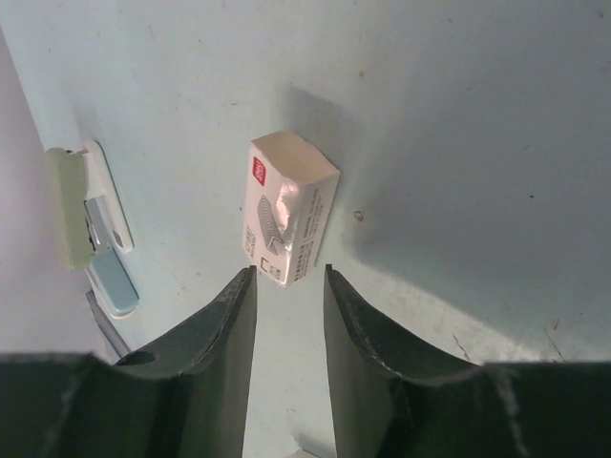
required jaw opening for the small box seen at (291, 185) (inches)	1.3
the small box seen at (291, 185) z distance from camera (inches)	5.2
